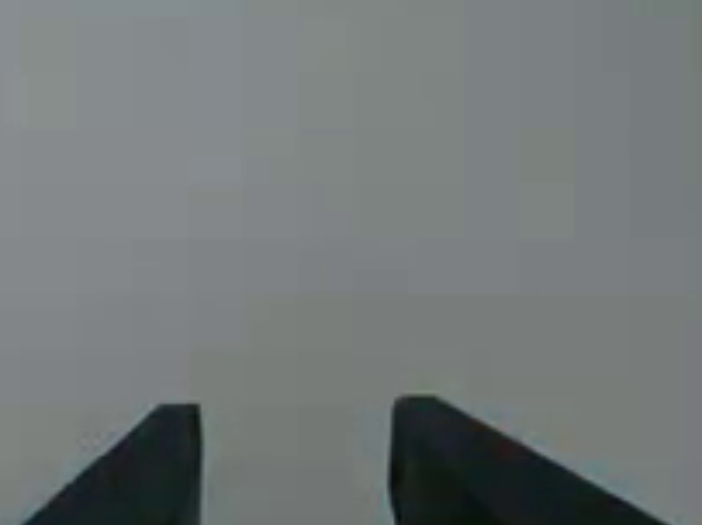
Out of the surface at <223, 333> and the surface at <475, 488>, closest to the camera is the surface at <475, 488>.
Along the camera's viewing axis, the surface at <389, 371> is seven inches out.
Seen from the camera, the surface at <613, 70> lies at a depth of eight inches.
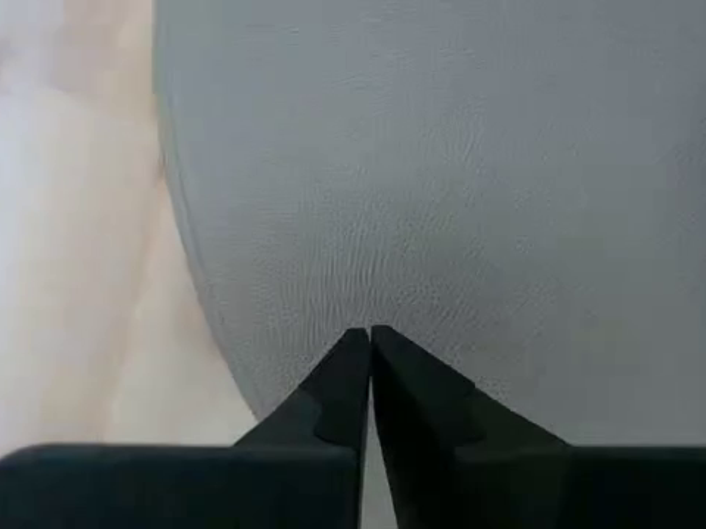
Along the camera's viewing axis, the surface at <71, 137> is five inches out.
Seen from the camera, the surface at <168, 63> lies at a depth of five inches.
